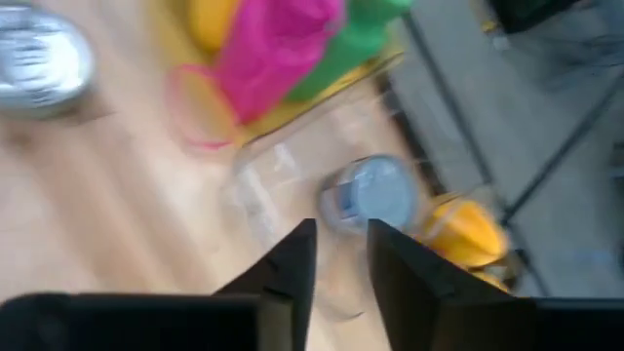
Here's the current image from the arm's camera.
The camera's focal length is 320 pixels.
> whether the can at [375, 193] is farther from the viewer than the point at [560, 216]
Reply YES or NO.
NO.
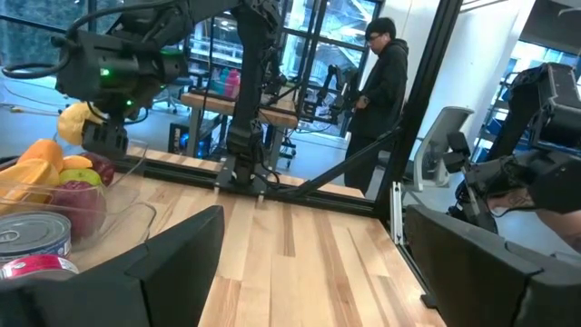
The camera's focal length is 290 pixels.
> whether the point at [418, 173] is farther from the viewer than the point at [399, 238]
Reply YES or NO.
YES.
